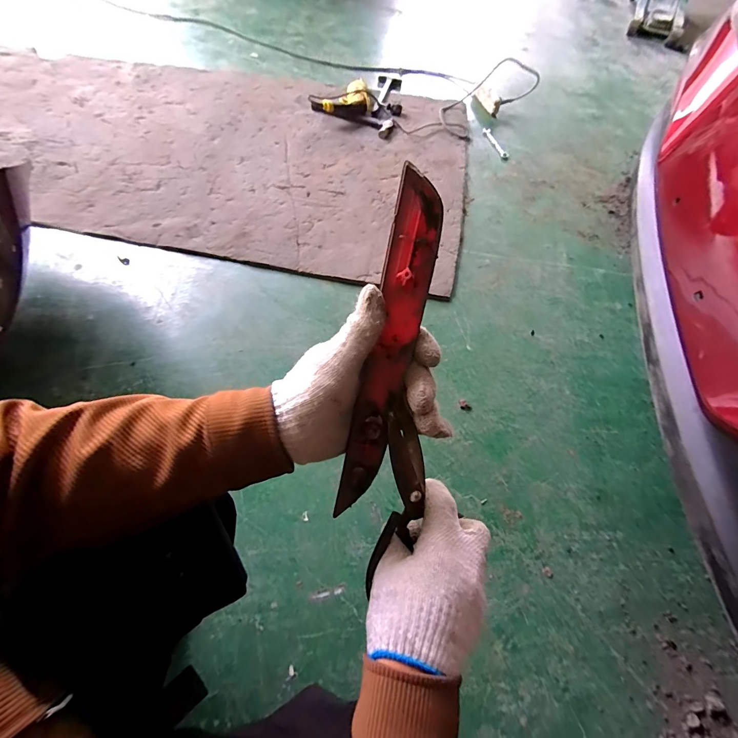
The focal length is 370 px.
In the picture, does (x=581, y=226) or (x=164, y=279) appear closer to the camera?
(x=164, y=279)

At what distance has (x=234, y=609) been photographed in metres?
0.658

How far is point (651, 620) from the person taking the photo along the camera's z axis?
2.234 ft

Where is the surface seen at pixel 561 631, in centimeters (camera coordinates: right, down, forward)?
(34.8, 47.4, 66.7)

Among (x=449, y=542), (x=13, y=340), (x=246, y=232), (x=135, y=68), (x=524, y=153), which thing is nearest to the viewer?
(x=449, y=542)

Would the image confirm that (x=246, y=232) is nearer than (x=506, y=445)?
No

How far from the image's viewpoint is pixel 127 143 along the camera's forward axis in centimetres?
128.3

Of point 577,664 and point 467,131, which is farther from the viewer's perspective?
point 467,131

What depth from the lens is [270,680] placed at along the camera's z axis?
614mm

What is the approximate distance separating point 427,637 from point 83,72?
2.233 m

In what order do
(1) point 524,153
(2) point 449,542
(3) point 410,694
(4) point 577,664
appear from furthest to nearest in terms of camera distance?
(1) point 524,153, (4) point 577,664, (2) point 449,542, (3) point 410,694

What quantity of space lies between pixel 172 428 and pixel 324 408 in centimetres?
12.2

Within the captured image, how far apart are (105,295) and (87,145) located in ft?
2.271

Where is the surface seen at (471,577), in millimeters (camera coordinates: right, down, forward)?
(82, 167, 294)

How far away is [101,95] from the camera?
1408mm

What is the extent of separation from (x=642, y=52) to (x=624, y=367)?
183.0 cm

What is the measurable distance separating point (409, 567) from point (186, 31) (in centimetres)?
252.3

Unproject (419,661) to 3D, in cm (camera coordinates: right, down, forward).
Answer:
(3.6, 20.9, 26.4)

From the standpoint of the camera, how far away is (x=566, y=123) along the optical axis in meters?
1.483

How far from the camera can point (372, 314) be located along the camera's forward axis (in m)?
0.282

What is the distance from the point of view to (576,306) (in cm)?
102.5

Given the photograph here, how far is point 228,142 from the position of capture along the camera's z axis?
132.9 centimetres

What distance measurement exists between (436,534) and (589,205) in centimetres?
135.6
